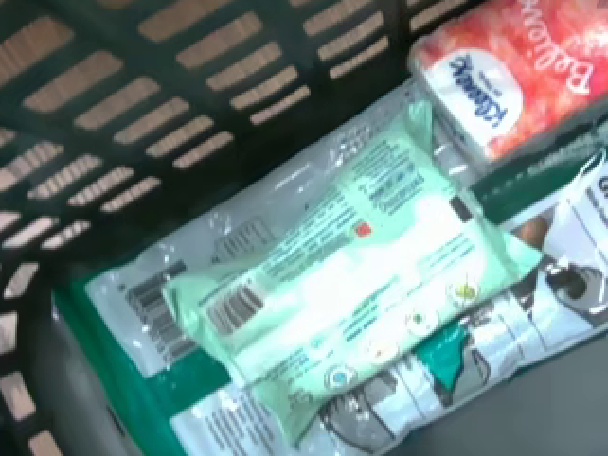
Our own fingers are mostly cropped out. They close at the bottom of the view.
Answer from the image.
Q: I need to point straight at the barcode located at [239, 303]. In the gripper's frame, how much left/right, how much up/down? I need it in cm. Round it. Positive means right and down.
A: [-4, 6]
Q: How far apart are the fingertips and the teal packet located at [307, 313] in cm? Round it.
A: 14
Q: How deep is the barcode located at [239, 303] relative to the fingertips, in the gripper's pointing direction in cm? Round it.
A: 13
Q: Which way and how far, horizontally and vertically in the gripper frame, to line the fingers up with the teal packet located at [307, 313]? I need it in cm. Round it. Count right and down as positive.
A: [-1, 6]
